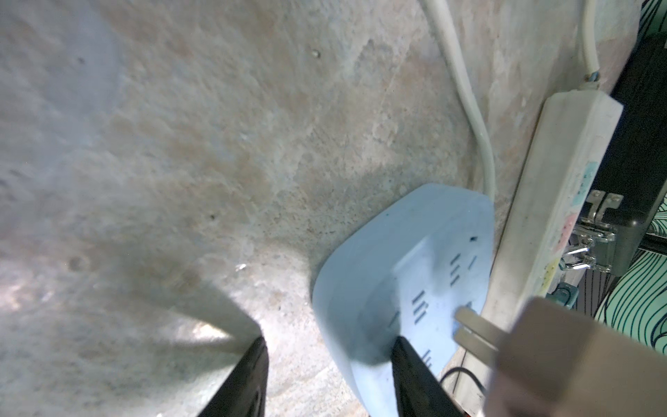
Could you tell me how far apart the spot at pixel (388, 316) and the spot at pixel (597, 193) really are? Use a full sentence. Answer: The distance of the spot at pixel (388, 316) from the spot at pixel (597, 193) is about 31.9 cm.
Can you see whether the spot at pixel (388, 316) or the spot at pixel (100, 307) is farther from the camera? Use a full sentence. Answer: In this photo, of the spot at pixel (388, 316) and the spot at pixel (100, 307), the more distant one is the spot at pixel (388, 316).
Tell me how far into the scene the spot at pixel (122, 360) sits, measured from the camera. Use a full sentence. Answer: From the look of it, the spot at pixel (122, 360) is 6.9 cm from the camera.
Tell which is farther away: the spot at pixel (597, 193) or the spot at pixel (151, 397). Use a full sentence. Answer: In terms of distance to the camera, between the spot at pixel (597, 193) and the spot at pixel (151, 397) the larger belongs to the spot at pixel (597, 193).
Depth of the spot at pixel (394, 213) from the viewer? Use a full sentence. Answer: The spot at pixel (394, 213) appears at a camera distance of 10.5 cm.
